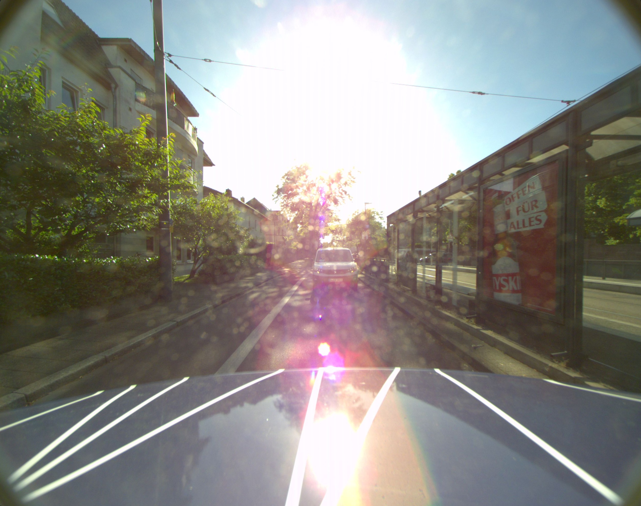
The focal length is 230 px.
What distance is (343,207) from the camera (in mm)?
34482

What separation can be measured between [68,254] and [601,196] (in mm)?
44709

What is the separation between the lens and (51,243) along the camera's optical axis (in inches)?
255

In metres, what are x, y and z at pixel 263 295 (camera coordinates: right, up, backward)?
(-2.31, -1.58, -8.98)

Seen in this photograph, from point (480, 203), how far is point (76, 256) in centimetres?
1033

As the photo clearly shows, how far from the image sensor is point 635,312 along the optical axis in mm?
6397

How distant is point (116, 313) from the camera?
16.7ft

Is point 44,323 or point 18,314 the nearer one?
point 18,314

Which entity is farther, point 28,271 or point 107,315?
point 107,315

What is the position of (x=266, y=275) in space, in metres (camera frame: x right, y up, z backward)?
(-3.87, -1.39, -15.75)

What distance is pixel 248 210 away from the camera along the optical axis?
29.1 m

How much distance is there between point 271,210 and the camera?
4941cm

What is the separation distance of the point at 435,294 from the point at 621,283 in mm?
12617

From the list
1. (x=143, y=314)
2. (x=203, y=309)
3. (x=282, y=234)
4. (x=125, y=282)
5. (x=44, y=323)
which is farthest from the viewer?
(x=282, y=234)

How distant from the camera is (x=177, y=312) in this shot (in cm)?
602

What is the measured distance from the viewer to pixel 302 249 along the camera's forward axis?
53.7m

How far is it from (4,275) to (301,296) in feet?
21.9

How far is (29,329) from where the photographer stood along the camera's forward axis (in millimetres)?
3629

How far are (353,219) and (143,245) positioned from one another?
47.3 m

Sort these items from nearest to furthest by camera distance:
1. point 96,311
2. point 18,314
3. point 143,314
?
1. point 18,314
2. point 96,311
3. point 143,314

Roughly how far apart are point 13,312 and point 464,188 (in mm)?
7456

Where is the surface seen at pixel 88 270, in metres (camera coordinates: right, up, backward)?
(-4.68, -0.29, -4.51)

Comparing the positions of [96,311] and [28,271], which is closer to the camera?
[28,271]
